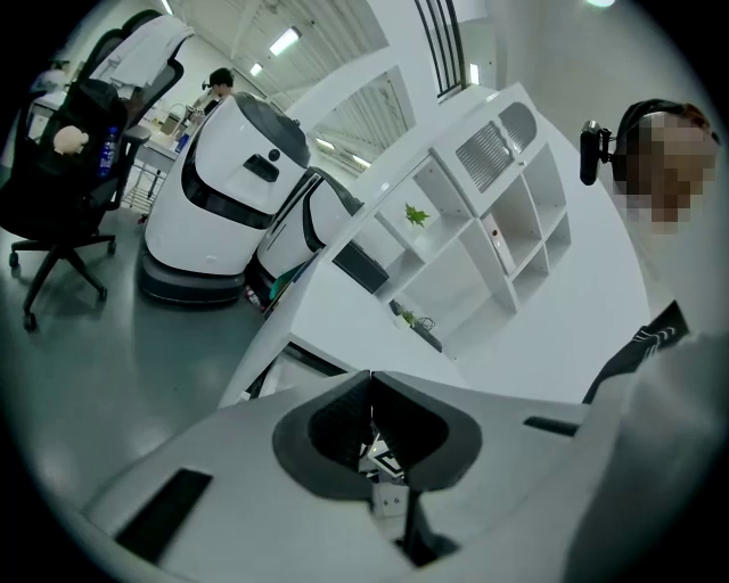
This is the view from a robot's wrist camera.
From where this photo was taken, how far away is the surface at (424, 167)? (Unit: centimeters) Estimated at 50.4 centimeters.
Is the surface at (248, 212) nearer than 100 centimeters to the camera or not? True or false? true
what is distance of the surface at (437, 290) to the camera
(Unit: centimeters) It's about 100.8 centimeters away.
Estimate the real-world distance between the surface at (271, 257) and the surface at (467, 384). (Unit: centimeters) roughly 149.5 centimeters
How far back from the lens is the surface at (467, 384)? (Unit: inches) Somewhere near 32.6 inches.
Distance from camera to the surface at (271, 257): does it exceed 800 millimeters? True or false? true
